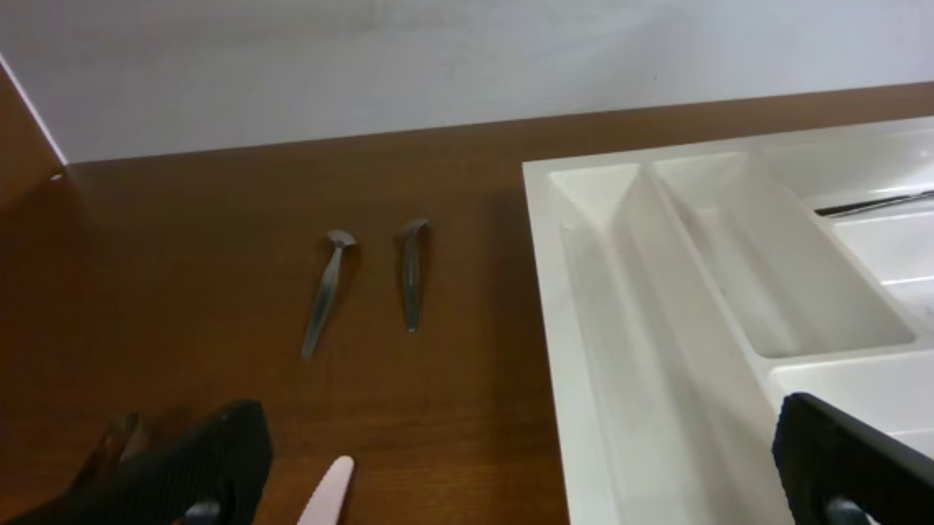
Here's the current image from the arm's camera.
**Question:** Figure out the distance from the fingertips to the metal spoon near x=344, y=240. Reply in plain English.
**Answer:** The gap is 36.8 centimeters.

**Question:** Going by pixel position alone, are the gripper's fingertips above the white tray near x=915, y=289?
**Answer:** No.

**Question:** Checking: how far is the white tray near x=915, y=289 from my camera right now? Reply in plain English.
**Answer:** It's roughly 33.7 centimeters from the lens.

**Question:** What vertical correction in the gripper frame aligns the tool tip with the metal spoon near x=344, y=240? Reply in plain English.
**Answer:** Move 12.1 centimeters down.

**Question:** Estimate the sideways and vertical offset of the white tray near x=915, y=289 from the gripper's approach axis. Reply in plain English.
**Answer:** It's 24.7 centimeters right and 10.7 centimeters down in the gripper's frame.

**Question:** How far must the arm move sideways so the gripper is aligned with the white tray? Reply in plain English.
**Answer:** For the white tray: 24.7 centimeters right.

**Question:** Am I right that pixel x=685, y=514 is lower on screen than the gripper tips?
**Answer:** Yes.

